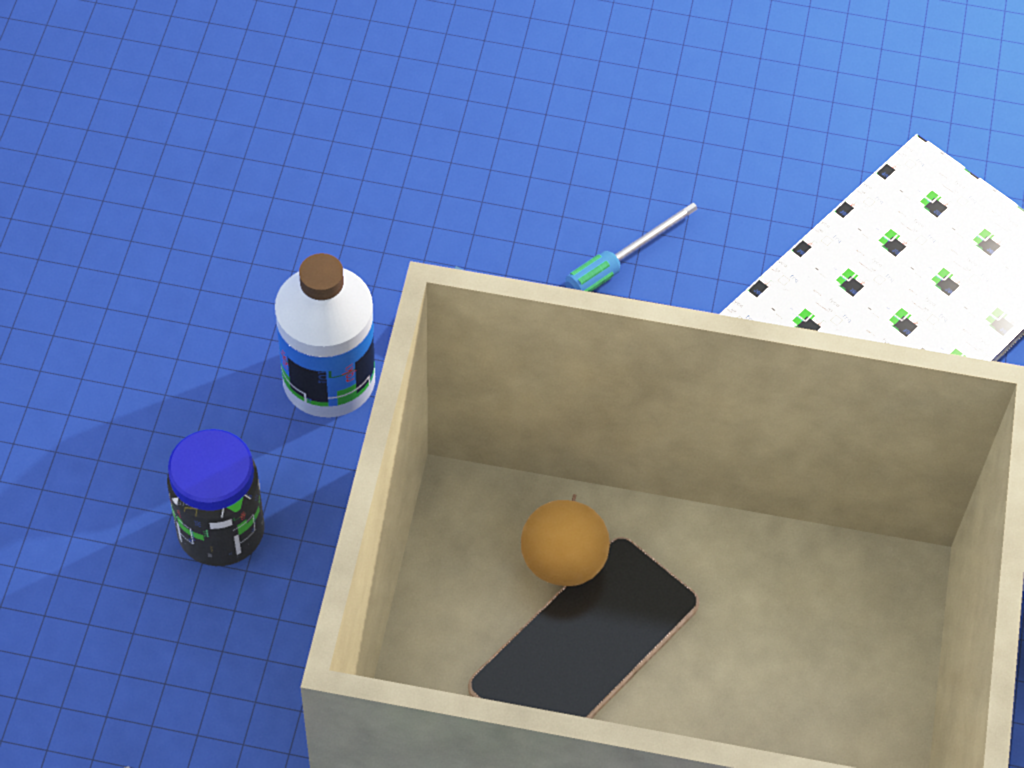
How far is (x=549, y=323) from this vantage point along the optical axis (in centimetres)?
149.1

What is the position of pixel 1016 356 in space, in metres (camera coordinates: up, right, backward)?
(0.020, 0.371, -1.722)

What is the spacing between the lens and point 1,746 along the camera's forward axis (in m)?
1.539

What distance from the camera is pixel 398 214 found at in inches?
69.85

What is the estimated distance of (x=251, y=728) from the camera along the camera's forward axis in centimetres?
155.1

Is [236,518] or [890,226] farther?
[890,226]

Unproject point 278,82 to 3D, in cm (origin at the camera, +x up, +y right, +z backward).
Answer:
(23.7, -18.3, -183.8)

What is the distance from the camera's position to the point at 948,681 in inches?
60.05

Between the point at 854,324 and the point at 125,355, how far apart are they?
0.532 m

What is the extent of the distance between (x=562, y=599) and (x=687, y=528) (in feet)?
0.353

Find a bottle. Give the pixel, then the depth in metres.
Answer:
(326,338), 1.596 metres

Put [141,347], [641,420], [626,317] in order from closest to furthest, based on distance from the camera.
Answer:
[626,317] → [641,420] → [141,347]

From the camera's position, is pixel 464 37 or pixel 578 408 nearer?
pixel 578 408

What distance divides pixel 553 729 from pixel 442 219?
1.837 feet

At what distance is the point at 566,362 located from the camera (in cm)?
152.6

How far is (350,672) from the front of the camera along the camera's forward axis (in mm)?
1436

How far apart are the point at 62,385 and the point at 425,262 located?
0.283 meters

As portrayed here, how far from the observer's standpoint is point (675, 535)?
1.633m

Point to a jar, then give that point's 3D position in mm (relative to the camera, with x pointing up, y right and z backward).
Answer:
[215, 497], at (-74, -194, -1534)
